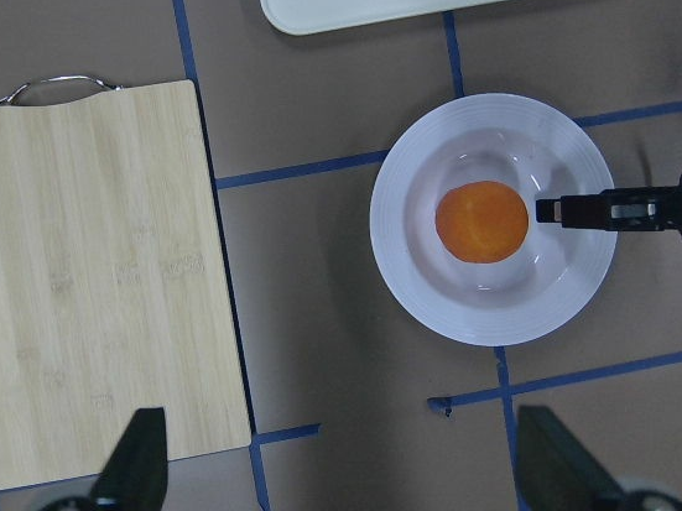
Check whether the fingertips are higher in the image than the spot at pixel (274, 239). No
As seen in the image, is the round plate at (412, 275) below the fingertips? No
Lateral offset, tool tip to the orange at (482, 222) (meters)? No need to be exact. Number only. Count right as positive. 0.14
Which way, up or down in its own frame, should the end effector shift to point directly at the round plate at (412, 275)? down
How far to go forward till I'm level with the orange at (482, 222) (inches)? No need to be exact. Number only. 12
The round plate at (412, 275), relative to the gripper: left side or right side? right
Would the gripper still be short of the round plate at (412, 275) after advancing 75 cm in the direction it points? No
